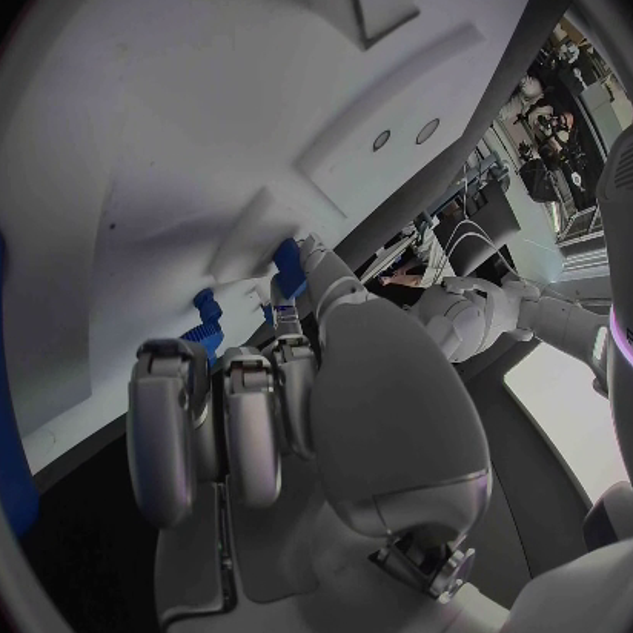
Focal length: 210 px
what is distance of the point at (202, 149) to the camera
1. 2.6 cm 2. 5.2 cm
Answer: 2
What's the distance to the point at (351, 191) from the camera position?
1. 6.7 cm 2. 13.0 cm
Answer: 2
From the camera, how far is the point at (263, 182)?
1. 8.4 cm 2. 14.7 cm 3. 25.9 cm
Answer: 1
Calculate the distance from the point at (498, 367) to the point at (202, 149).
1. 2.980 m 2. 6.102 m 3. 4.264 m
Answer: 1
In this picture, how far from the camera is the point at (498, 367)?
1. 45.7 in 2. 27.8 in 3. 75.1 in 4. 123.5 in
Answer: 3
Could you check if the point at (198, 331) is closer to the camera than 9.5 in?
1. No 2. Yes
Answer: 2
